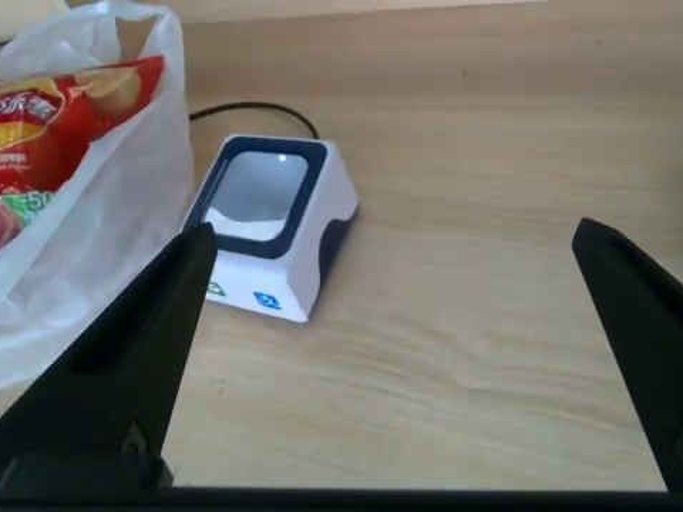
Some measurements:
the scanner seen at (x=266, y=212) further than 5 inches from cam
yes

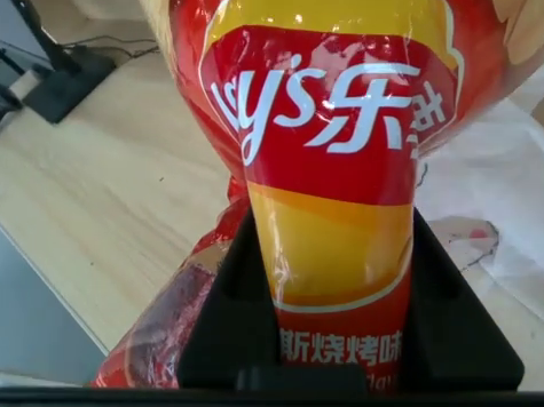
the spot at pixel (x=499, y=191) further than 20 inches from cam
no

